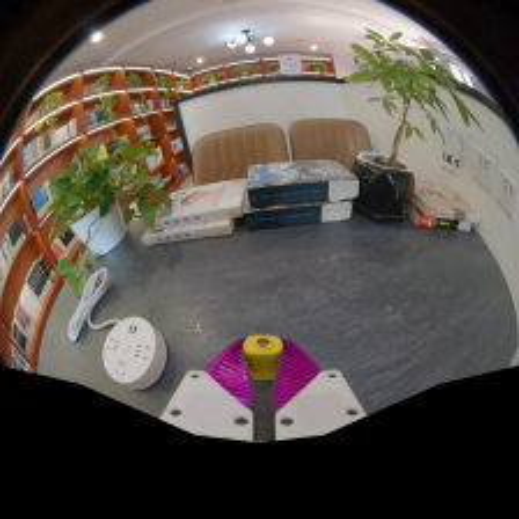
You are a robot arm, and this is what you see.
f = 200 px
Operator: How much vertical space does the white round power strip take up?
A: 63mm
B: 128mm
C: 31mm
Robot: C: 31mm
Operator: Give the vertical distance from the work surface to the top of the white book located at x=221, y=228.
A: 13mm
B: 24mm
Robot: B: 24mm
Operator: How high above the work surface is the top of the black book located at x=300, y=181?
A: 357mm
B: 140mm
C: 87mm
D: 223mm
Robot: C: 87mm
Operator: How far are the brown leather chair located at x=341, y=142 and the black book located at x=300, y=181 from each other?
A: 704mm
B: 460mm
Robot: A: 704mm
